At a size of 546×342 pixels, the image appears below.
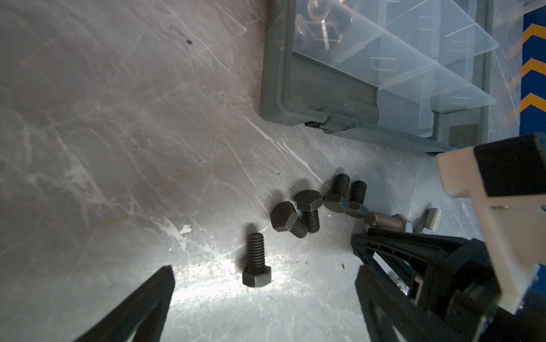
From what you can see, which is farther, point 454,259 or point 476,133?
point 476,133

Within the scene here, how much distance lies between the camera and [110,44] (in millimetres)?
119

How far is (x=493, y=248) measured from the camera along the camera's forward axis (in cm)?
11.0

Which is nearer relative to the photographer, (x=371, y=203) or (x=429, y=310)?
(x=429, y=310)

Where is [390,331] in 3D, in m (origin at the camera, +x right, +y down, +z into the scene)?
(0.051, 0.063, 0.078)

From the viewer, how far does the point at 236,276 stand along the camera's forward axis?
15.5 centimetres

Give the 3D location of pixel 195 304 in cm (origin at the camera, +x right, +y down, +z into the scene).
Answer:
(-5.3, 9.5, 14.2)

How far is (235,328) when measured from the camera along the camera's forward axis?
156mm

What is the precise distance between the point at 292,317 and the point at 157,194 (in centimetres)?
15.8

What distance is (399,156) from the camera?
24.6 centimetres

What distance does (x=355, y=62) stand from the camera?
17.7cm

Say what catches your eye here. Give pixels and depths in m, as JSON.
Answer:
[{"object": "lone black bolt", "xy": [256, 260], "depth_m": 0.148}]

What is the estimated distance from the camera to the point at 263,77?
0.497 feet

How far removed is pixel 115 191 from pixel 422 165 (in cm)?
35.0

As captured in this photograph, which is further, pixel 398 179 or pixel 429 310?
pixel 398 179

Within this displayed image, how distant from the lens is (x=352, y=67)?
18.6 centimetres

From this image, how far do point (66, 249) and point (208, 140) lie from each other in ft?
0.337

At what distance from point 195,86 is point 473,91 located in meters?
0.290
